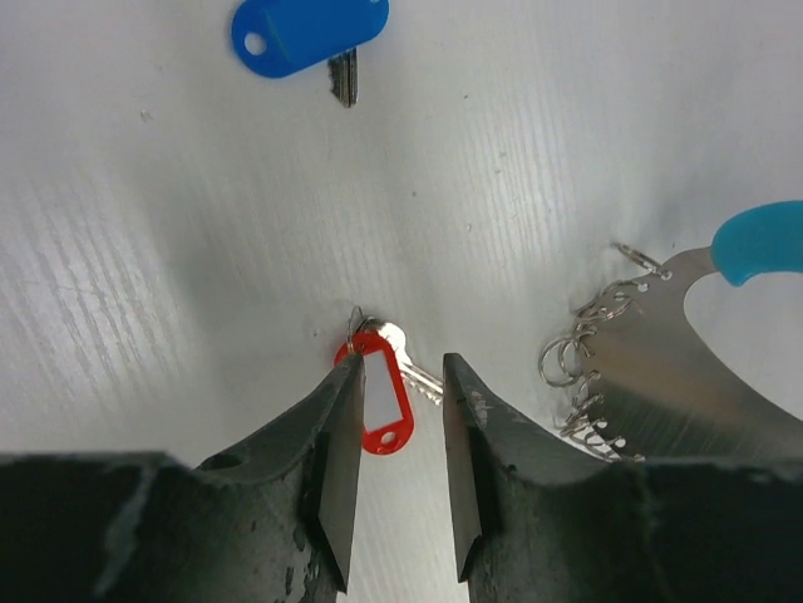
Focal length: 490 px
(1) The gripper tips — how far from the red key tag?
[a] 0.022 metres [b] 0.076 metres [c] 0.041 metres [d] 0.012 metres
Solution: c
